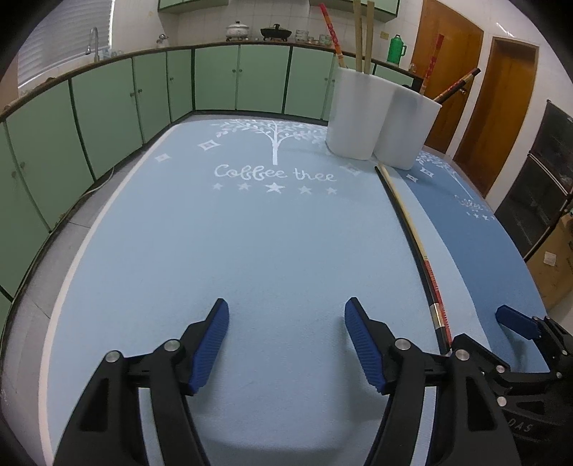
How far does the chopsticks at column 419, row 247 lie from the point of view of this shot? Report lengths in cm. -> The depth is 17.4 cm.
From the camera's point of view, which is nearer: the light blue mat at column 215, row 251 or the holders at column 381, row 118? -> Should be the light blue mat.
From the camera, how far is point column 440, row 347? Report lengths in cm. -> It's about 11.5 cm away.
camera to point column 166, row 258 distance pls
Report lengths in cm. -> 14.1 cm from the camera.
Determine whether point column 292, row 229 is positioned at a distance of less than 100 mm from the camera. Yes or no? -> no
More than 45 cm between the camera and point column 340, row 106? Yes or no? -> no
